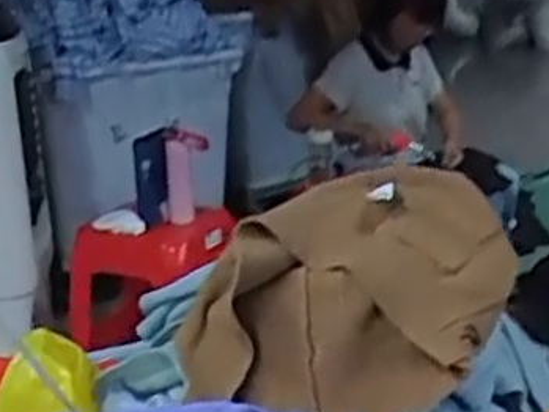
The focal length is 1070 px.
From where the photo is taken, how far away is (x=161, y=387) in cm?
127.0

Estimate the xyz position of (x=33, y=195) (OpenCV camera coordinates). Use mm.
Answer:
(-625, -27, 2750)

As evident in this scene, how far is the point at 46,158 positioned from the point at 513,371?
192.2cm

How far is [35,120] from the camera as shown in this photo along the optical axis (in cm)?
280.7

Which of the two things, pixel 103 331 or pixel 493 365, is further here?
pixel 103 331

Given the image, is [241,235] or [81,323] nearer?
[241,235]

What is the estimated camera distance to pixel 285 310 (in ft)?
3.67

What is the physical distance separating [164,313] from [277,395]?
31.2 centimetres

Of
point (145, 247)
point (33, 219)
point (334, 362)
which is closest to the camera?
point (334, 362)

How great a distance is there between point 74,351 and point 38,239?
1616 mm

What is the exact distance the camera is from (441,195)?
123.0 centimetres

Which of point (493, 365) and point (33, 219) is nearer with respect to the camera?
point (493, 365)

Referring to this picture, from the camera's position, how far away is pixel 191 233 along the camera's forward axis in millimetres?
2483

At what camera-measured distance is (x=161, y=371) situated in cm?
125.8

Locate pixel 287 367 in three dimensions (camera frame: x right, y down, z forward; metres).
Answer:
(0.013, 0.166, 1.091)

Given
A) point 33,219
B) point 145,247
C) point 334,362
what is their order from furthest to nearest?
point 33,219 → point 145,247 → point 334,362

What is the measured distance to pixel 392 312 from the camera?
1061mm

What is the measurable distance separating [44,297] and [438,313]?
6.098 feet

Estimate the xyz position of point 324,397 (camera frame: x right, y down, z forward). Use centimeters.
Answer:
(5.0, 19.1, 106.0)

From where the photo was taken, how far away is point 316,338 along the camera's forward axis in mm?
1063

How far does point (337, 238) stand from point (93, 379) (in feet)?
1.14

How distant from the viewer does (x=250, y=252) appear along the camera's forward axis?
112.2cm

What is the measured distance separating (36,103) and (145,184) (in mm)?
502
